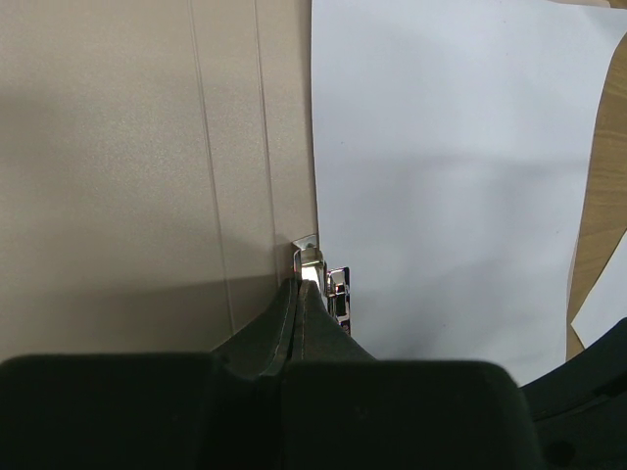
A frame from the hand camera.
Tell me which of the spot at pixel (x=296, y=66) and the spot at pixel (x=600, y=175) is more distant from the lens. spot at pixel (x=600, y=175)
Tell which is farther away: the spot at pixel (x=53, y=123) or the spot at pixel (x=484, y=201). spot at pixel (x=484, y=201)
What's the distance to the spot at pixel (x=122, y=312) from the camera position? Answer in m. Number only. 0.120
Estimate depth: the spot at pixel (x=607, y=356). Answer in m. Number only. 0.127
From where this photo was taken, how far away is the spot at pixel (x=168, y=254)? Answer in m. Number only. 0.124
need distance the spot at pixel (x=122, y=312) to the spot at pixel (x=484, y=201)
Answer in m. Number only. 0.179
